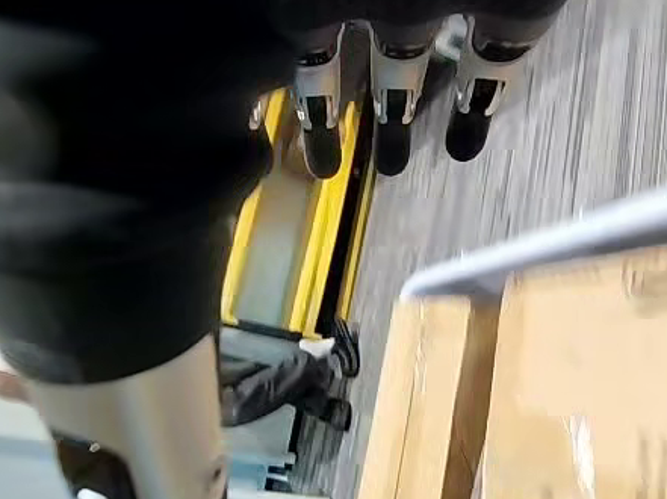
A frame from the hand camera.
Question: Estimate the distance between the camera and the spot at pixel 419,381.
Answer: about 402 millimetres

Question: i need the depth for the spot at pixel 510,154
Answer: about 1122 millimetres

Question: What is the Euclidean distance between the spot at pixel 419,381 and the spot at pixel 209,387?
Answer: about 316 millimetres

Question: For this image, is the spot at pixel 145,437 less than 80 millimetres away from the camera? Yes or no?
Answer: no

